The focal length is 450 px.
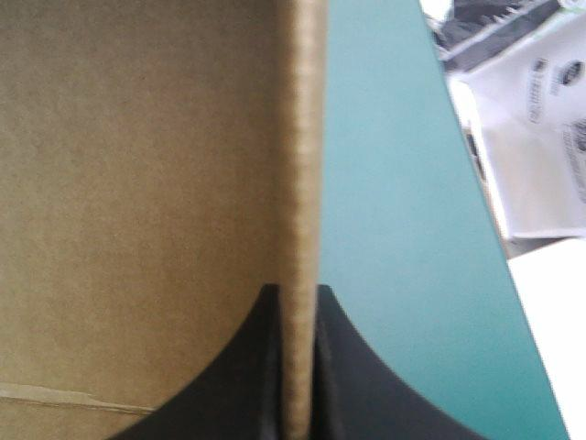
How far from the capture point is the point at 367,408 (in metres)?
0.068

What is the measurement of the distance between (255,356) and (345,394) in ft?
0.064

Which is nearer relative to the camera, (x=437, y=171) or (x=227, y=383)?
(x=227, y=383)

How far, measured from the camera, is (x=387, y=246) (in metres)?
0.316

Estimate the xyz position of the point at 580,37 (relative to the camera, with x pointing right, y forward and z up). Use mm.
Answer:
(299, 471, 167)

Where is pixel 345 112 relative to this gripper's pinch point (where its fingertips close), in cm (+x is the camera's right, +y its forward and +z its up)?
(3.8, 20.7, 9.5)

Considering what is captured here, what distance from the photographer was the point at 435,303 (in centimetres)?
31.3

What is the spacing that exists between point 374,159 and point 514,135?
0.339 m

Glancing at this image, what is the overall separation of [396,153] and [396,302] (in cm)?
10.6

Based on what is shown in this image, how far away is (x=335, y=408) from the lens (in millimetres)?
67

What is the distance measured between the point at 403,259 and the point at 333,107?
0.119 meters

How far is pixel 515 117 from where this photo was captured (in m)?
0.569

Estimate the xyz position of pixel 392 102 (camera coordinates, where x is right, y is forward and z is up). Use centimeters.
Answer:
(7.4, 33.4, 7.1)

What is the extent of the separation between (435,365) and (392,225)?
98 mm

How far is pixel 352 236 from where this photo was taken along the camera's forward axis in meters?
0.314

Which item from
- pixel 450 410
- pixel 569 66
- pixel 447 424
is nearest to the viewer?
pixel 447 424

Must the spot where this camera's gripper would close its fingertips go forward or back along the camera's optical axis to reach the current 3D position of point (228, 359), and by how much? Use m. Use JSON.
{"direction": "back", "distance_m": 0.040}

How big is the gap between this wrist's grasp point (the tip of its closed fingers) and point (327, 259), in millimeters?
189

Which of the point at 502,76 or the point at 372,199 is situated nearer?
the point at 372,199

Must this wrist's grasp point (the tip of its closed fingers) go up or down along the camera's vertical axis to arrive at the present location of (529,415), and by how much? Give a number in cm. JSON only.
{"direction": "down", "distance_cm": 11.5}

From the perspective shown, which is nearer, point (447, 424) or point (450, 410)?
point (447, 424)

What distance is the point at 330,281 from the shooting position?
1.008ft

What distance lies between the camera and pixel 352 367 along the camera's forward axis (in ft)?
0.265

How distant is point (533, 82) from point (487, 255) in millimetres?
310

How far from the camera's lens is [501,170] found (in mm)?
608

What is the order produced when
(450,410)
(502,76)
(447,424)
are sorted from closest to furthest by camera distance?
(447,424), (450,410), (502,76)

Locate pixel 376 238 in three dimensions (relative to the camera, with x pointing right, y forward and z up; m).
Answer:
(0.059, 0.316, -0.028)
